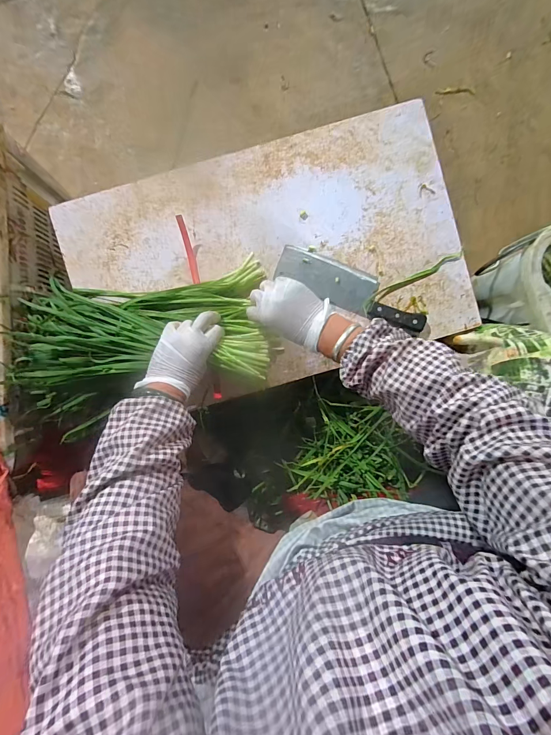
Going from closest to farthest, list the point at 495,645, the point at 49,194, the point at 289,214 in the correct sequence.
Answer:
the point at 495,645
the point at 289,214
the point at 49,194

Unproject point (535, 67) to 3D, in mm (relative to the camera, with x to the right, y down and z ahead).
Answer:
(664, -764, 823)

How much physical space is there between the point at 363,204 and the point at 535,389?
1.272ft

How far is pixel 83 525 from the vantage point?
0.324m

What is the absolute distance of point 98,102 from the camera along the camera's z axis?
35.19 inches

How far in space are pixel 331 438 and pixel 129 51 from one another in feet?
3.786

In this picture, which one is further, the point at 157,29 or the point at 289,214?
the point at 157,29

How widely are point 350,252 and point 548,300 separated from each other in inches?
12.59

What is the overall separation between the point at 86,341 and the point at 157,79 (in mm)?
847

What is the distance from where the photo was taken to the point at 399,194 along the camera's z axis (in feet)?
1.829

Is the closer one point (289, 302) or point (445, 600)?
point (445, 600)

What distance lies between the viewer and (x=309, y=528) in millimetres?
474

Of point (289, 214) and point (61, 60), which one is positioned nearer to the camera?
point (289, 214)

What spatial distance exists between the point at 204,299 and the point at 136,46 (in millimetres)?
891

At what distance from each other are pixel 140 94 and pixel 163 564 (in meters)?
1.136

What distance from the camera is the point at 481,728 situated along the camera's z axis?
0.154 m

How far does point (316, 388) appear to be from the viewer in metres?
0.630

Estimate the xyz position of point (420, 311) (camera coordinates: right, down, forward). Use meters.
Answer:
(0.253, -0.098, 0.562)

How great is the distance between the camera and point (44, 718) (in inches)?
8.23

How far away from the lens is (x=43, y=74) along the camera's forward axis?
35.37 inches

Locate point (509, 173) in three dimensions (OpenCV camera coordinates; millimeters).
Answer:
(608, -503, 836)

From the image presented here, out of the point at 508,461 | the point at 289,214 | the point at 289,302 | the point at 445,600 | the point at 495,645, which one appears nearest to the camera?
the point at 495,645

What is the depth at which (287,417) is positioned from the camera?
67.0 centimetres
